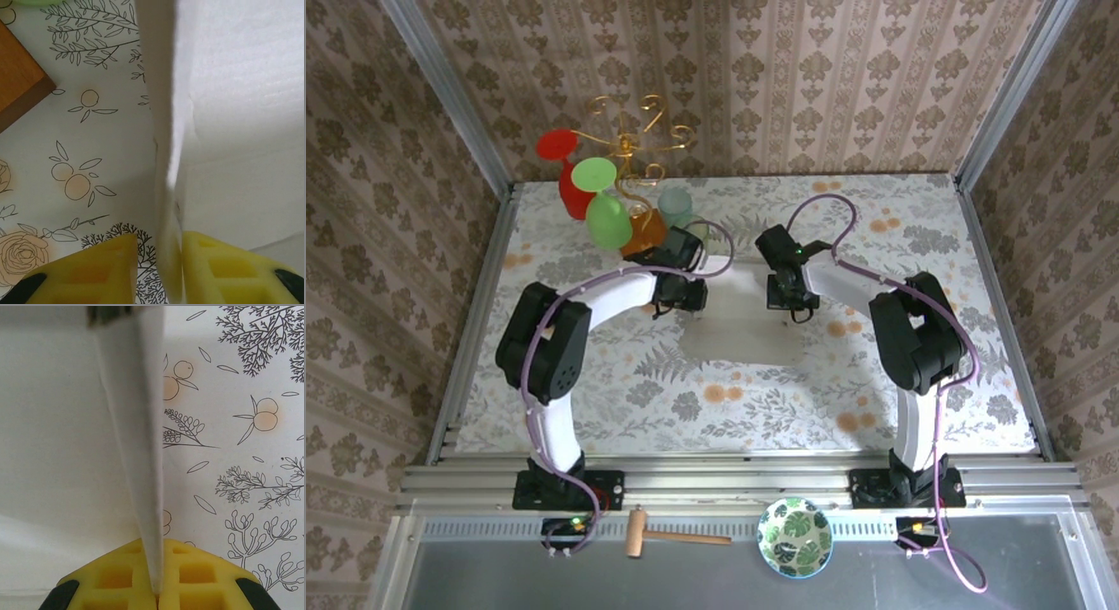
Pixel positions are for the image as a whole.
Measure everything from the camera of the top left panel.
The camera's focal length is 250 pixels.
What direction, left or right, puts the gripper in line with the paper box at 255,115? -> Right
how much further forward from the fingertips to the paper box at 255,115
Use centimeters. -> 5.4 centimeters
